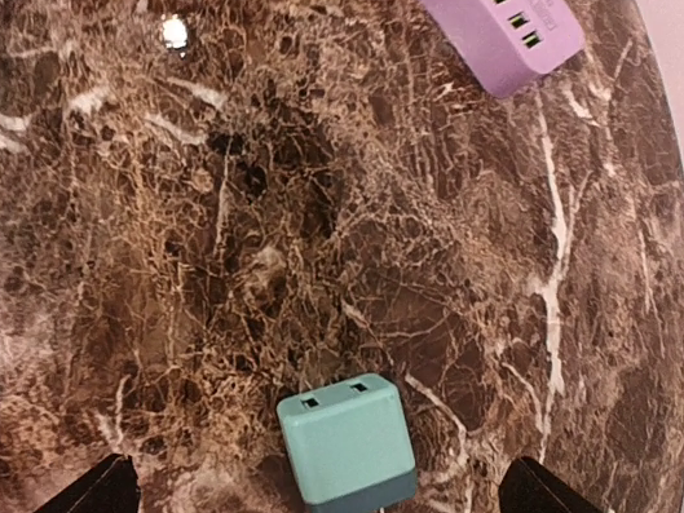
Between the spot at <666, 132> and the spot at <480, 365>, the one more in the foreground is the spot at <480, 365>.
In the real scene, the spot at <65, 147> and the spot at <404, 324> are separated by 143mm, point to point.
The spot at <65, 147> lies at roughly 133mm from the camera.
